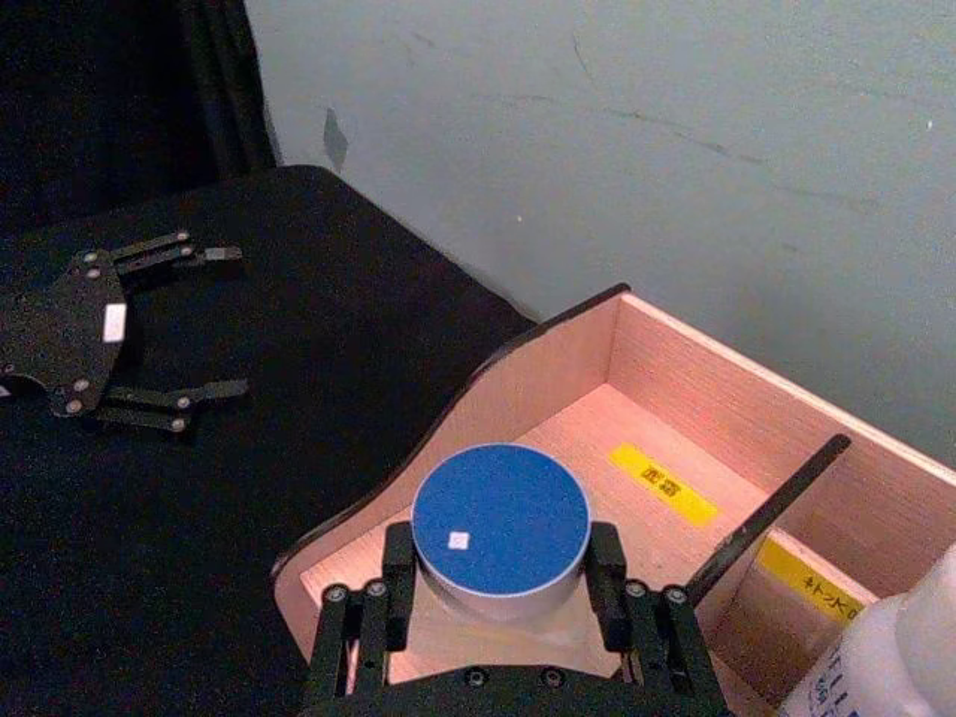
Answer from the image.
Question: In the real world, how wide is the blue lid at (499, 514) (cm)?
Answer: 4.5 cm.

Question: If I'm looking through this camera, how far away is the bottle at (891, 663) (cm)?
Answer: 11.9 cm.

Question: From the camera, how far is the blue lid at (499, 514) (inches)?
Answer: 5.9 in.

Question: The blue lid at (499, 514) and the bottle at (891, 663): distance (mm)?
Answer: 87 mm.

